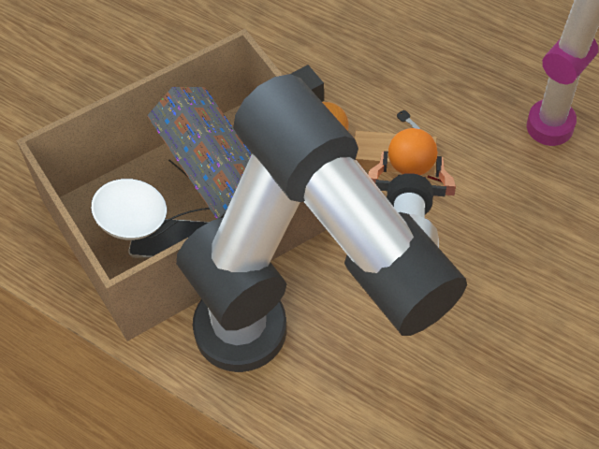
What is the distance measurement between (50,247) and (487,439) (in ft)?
2.43

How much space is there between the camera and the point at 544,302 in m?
1.62

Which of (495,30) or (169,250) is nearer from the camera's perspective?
(169,250)

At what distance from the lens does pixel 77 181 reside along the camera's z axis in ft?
5.70

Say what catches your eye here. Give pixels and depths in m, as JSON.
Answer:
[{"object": "bowl", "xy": [128, 209], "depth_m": 1.650}]

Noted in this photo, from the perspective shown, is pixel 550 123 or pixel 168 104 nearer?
pixel 168 104

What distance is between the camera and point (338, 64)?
6.162 feet

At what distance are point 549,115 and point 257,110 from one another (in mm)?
648

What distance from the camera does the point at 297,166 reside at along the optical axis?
1.24 metres

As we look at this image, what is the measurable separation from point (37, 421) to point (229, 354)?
109.1 cm

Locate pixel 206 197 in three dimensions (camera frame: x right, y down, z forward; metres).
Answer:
(-0.135, -0.039, 1.551)

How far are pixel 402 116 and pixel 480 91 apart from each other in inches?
5.78

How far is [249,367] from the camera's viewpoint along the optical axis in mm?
1562

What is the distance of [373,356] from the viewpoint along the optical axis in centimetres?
158.4

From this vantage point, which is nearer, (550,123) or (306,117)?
(306,117)

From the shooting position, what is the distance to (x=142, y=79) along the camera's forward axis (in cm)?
165.4

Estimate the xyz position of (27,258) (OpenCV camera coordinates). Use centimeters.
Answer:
(-43.1, 5.4, 168.9)

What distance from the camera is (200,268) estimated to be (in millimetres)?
1424
